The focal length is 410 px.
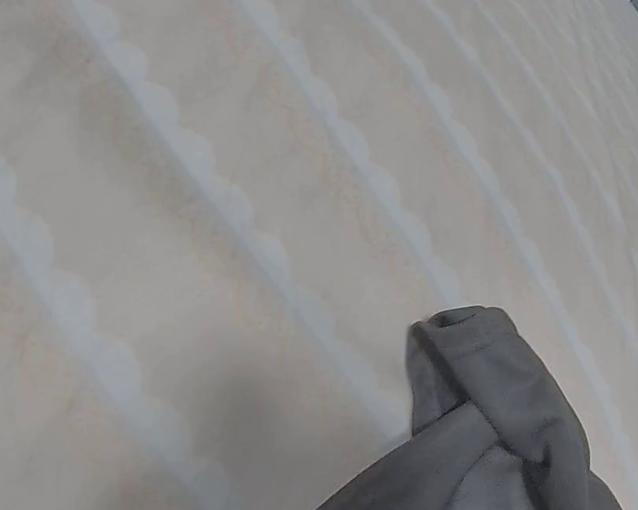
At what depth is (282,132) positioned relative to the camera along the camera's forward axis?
19.4 centimetres

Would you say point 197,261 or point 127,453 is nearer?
point 127,453

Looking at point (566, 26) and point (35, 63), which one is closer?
point (35, 63)

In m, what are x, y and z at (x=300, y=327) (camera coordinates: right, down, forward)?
(-0.008, 0.029, 0.165)

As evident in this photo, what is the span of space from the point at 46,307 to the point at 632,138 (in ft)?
1.866

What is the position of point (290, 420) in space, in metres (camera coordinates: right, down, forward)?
(-0.012, 0.064, 0.150)

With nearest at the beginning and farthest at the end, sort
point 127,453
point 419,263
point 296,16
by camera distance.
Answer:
point 127,453 < point 419,263 < point 296,16

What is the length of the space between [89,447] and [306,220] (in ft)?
0.411

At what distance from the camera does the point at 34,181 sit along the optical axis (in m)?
0.142

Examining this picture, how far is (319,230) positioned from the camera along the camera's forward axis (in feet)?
0.604

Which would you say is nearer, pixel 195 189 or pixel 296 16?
pixel 195 189

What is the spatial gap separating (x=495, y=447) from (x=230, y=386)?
0.435 feet

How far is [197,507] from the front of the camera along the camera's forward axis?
12.6cm

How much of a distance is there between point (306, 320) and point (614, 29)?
75.9 centimetres

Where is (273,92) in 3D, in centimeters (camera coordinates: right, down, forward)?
(-2.2, -8.0, 20.0)

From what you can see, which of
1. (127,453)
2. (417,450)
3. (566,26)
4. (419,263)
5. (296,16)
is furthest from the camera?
(566,26)

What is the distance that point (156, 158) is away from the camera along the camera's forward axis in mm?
165

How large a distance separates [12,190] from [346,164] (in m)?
0.145

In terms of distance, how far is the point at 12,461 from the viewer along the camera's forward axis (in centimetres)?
10.8

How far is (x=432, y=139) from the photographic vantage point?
0.773 ft

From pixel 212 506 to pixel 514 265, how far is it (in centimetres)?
21.0

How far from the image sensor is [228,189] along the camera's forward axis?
0.173 m

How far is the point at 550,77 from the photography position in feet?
1.127
